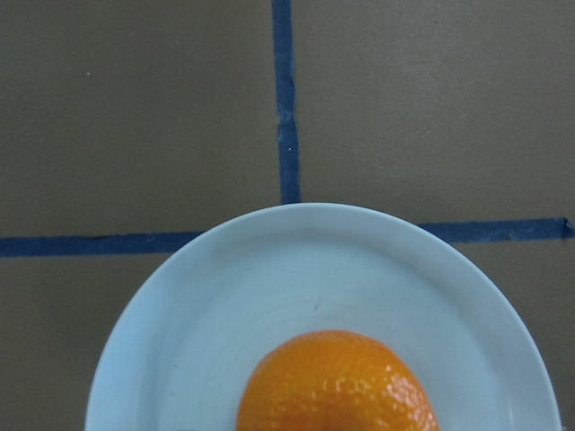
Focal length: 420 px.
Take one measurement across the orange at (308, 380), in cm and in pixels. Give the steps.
True size ≈ 7.0 cm
Opposite edges: (249, 380), (417, 380)
Size in the image = 417 - 249 = 168 px
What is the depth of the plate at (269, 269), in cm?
17.5
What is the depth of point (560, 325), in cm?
18.5
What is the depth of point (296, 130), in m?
0.207
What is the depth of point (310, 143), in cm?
20.6
